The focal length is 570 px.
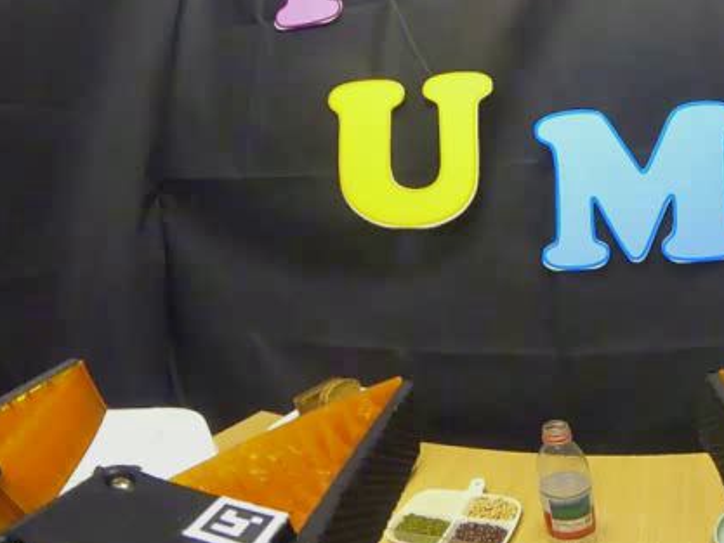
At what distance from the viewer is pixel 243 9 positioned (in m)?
1.121

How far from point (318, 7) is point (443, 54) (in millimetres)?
306

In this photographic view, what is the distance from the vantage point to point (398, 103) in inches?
39.20

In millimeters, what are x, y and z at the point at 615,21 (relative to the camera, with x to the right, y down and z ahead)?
(422, -488, 798)

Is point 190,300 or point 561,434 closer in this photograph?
point 561,434

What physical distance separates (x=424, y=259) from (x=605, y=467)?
0.504 m

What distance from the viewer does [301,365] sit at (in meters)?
1.135

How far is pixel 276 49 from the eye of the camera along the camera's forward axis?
1.086 metres

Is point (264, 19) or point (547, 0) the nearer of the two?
point (547, 0)

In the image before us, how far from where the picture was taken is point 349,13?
1.021 metres

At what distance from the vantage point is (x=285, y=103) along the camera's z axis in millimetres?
1083

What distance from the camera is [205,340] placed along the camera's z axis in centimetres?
122.5

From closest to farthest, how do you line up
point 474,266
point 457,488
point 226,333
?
point 457,488 < point 474,266 < point 226,333

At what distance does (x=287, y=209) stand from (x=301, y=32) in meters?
0.410

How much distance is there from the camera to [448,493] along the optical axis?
2.498 ft

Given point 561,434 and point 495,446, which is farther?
point 495,446

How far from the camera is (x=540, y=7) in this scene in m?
0.859

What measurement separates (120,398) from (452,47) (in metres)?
1.181

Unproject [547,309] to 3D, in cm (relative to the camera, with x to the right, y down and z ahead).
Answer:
(30.4, 7.8, 89.9)

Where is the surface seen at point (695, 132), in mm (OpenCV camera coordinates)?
(527, -242, 748)

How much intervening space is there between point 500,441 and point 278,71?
0.916 metres

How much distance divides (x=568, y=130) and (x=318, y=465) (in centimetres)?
87.2

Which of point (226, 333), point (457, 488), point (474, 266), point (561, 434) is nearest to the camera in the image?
point (561, 434)
